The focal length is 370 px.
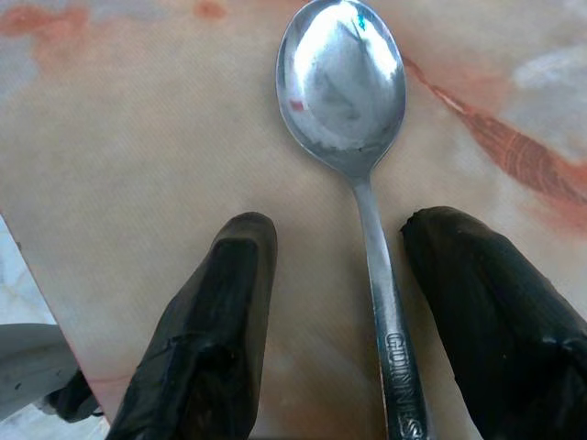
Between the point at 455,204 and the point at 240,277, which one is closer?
the point at 240,277

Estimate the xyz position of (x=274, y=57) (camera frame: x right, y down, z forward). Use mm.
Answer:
(-7, -57, 129)

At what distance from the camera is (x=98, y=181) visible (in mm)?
114

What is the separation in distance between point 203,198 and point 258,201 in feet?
0.054

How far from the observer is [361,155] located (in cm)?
11.4

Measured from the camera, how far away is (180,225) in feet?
0.352

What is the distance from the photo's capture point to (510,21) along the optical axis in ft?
0.453

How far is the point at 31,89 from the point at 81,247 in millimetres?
67

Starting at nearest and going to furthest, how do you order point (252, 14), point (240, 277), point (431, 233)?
point (240, 277) → point (431, 233) → point (252, 14)

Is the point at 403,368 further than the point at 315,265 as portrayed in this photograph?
No

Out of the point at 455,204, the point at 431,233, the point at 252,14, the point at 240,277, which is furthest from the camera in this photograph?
the point at 252,14

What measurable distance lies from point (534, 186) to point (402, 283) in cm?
5.3

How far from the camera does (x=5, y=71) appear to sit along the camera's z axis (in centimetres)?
13.4

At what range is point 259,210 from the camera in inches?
4.25

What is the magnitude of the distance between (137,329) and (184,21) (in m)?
0.112

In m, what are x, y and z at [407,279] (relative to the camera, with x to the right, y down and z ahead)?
(0.031, 0.016, 0.100)

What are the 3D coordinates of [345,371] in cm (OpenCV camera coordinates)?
(1.2, 3.7, 8.9)

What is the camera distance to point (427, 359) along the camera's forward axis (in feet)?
0.303

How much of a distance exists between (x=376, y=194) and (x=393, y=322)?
4.2 cm

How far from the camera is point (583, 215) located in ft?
0.355

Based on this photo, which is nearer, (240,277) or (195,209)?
(240,277)

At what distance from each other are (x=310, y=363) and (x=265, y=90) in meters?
0.086

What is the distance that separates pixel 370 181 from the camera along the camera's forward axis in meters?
0.112
